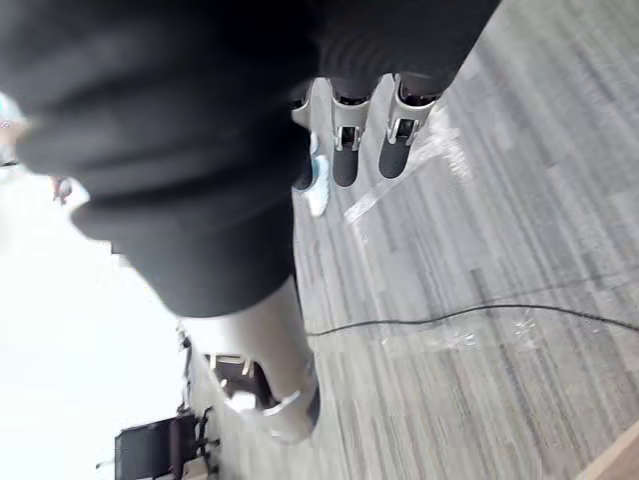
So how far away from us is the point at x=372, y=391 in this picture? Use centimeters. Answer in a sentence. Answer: The distance from the camera to the point at x=372, y=391 comes out to 101cm.
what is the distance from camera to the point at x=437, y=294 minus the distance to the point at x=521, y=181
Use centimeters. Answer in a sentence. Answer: In this image, the point at x=437, y=294 is behind the point at x=521, y=181 by roughly 17cm.
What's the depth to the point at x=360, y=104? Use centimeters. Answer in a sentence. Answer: The range from the camera to the point at x=360, y=104 is 12cm.
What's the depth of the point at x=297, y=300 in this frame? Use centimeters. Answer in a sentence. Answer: The depth of the point at x=297, y=300 is 8cm.
